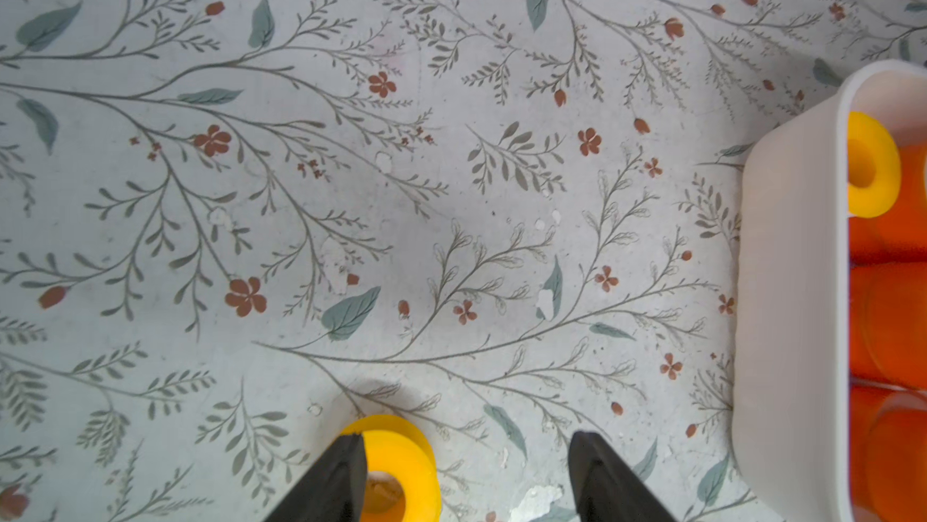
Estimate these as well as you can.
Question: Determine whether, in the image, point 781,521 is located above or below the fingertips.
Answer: In the image, point 781,521 is below the fingertips.

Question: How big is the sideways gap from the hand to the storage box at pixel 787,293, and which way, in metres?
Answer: 0.157 metres right or so.

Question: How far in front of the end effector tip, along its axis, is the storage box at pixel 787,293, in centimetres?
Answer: 9.0 centimetres from the fingertips.

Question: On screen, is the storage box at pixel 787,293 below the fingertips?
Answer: No.

